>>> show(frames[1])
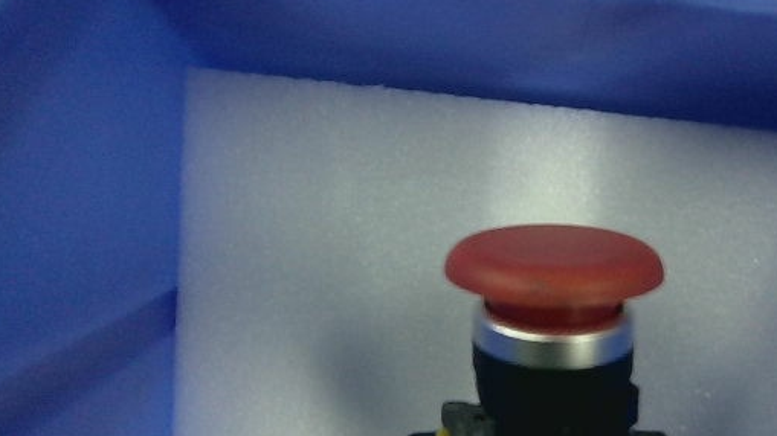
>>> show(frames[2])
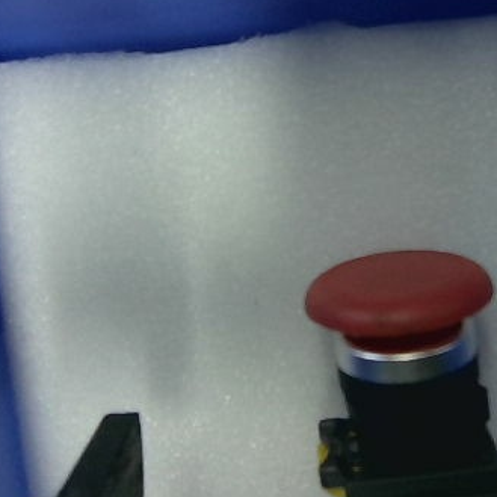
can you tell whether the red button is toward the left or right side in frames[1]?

Right

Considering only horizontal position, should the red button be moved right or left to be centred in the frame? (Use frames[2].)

Left

